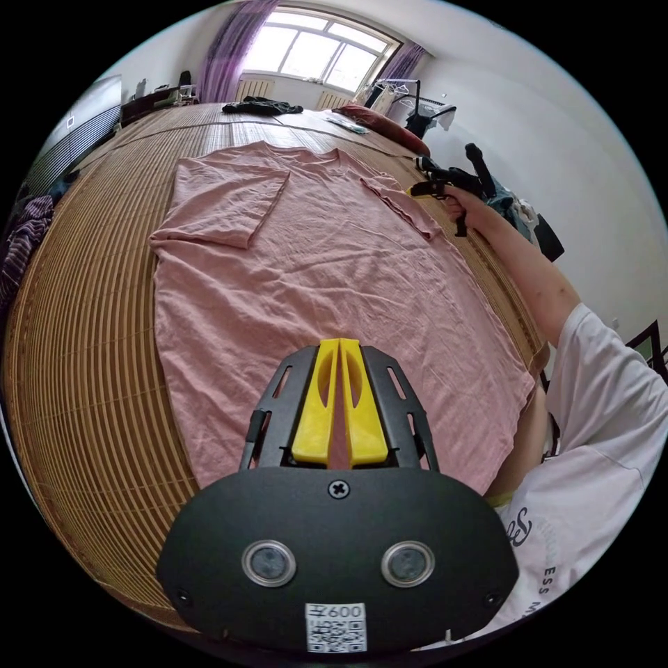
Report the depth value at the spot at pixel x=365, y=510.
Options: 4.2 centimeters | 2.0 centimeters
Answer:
4.2 centimeters
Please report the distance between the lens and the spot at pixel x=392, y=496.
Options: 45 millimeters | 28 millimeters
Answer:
45 millimeters
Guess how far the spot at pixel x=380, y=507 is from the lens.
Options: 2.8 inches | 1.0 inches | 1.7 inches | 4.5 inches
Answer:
1.7 inches
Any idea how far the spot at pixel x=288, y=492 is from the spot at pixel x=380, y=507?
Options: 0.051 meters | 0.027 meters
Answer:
0.027 meters
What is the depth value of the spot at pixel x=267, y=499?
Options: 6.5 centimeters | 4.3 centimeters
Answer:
4.3 centimeters
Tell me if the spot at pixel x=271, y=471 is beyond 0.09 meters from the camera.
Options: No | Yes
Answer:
No
